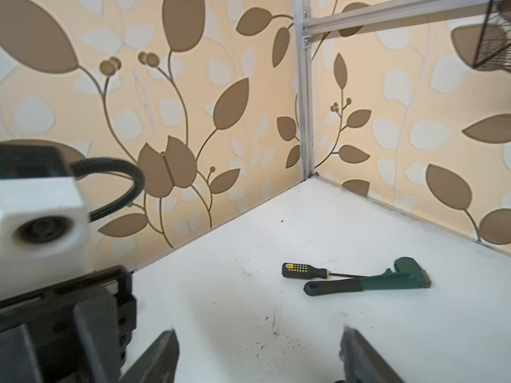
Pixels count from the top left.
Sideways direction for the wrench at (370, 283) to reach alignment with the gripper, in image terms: left.
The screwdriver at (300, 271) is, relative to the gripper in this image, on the right.
